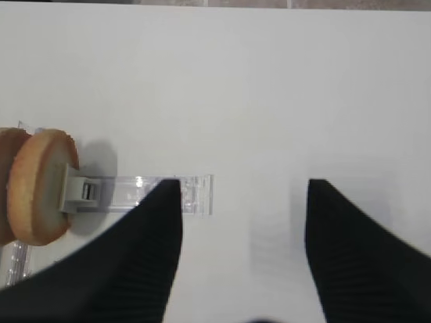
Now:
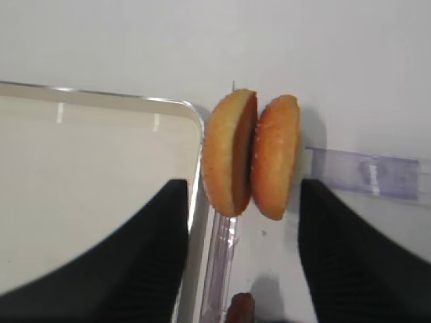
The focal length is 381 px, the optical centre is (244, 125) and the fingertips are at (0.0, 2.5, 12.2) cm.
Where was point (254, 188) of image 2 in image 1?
[7, 217]
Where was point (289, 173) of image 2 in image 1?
[29, 198]
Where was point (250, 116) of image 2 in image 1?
[7, 153]
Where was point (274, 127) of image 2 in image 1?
[20, 159]
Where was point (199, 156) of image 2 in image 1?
out of view
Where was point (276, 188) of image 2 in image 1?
[19, 213]
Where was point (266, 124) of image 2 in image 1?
[16, 157]
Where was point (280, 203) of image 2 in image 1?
[25, 227]
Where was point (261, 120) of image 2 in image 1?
[16, 154]
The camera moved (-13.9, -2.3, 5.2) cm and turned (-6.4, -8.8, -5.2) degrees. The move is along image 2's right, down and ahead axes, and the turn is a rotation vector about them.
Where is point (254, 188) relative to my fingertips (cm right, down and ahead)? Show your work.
Same point in image 1: (7, 217)
Lens distortion: small
Without the rotation = (7, 217) rotated by (6.4, 8.8, 5.2) degrees = (80, 150)
Parallax in x = 80 - 254 = -174 px
Pixels from centre = 80 - 244 = -164 px
Depth = (focal length * move right - pixels from centre * move ahead) / parallax = (381 * (-13.9) - (-164) * 5.2) / (-174) = (-5295.9 - (-852.8)) / (-174) = -4443.1 / (-174) = 25.5 cm
Right of the camera = (x - centre x) * depth / focal length = (254 - 244) * 25.5 / 381 = 0.7 cm
Down from the camera = (y - centre y) * depth / focal length = (188 - 125) * 25.5 / 381 = 4.2 cm
From the fingertips = (right, down, depth) - fingertips = (0.7, 4.2, 25.5) - (0.0, 2.5, 12.2) = (0.7, 1.7, 13.3) cm
Would the fingertips close on that exact spot? no
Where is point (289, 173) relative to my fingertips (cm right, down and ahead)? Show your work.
Same point in image 1: (29, 198)
Lens distortion: small
Without the rotation = (29, 198) rotated by (6.4, 8.8, 5.2) degrees = (99, 136)
Parallax in x = 99 - 289 = -190 px
Pixels from centre = 99 - 244 = -145 px
Depth = (focal length * move right - pixels from centre * move ahead) / parallax = (381 * (-13.9) - (-145) * 5.2) / (-190) = (-5295.9 - (-754)) / (-190) = -4541.9 / (-190) = 23.9 cm
Right of the camera = (x - centre x) * depth / focal length = (289 - 244) * 23.9 / 381 = 2.8 cm
Down from the camera = (y - centre y) * depth / focal length = (173 - 125) * 23.9 / 381 = 3.0 cm
From the fingertips = (right, down, depth) - fingertips = (2.8, 3.0, 23.9) - (0.0, 2.5, 12.2) = (2.8, 0.5, 11.7) cm
Would the fingertips close on that exact spot? no
